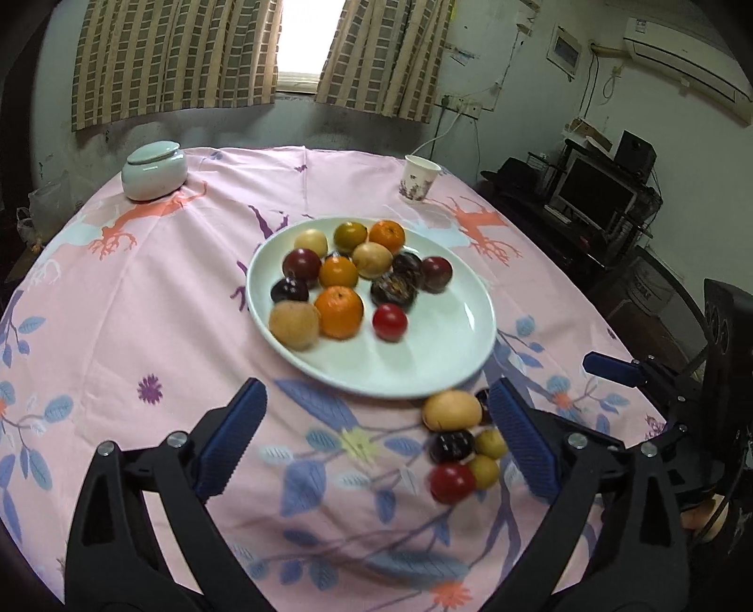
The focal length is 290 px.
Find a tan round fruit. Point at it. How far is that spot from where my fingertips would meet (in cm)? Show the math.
Where the fingertips would meet: at (375, 374), depth ~ 13.1 cm
Tan round fruit: at (294, 321), depth ~ 21.1 cm
Ahead = object depth - fingertip depth = 21.1 - 13.1 = 8.0 cm
Right of the fingertips ~ -6.1 cm
Down from the fingertips ~ -1.7 cm
Straight-line distance = sqrt(ahead**2 + right**2 + down**2) = sqrt(8.0**2 + (-6.1)**2 + (-1.7)**2) = 10.2 cm
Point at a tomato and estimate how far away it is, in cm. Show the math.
Location: (390, 321)
Opposite edges: (383, 339), (396, 305)
Span in the image = sqrt((396 - 383)**2 + (339 - 305)**2) = 36 px
Physical span ~ 3.2 cm
Distance from the camera = focal length * physical span / span in the image = 290 * 3.2 / 36 = 25.8 cm
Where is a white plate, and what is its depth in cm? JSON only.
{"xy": [445, 345], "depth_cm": 28.2}
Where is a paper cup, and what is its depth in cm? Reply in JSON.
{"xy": [419, 173], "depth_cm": 49.5}
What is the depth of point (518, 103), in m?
1.110
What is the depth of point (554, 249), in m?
0.965
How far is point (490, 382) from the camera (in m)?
0.263
